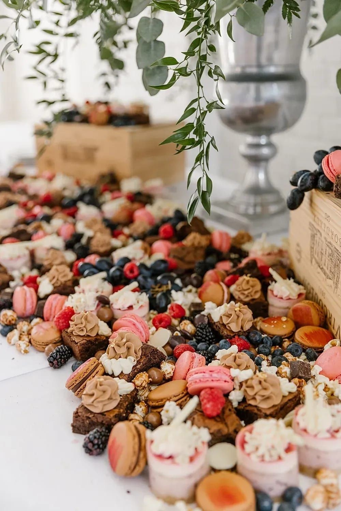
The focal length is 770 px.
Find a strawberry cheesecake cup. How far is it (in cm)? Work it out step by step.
Pixel: (178, 457)
Edges: (169, 503), (192, 398)
Apparent span = sqrt((192 - 169)^2 + (503 - 398)^2) = 107 px
Physical span ≈ 8.0 cm
Depth = focal length * physical span / apparent span = 770 * 8.0 / 107 = 57.6 cm
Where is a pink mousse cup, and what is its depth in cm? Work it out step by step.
Pixel: (267, 469)
Edges: (236, 451), (296, 485)
Apparent span = sqrt((296 - 236)^2 + (485 - 451)^2) = 69 px
Physical span ≈ 5.1 cm
Depth = focal length * physical span / apparent span = 770 * 5.1 / 69 = 56.9 cm
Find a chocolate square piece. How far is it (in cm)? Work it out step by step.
Pixel: (104, 418)
Edges: (72, 427), (136, 400)
Apparent span = sqrt((136 - 72)^2 + (427 - 400)^2) = 69 px
Physical span ≈ 5.8 cm
Depth = focal length * physical span / apparent span = 770 * 5.8 / 69 = 64.7 cm
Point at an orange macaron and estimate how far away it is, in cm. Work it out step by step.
Pixel: (127, 448)
Edges: (127, 477), (128, 420)
Apparent span = sqrt((128 - 127)^2 + (477 - 420)^2) = 57 px
Physical span ≈ 4.4 cm
Depth = focal length * physical span / apparent span = 770 * 4.4 / 57 = 59.4 cm
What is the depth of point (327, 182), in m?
0.770
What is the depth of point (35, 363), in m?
0.760
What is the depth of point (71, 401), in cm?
69.1
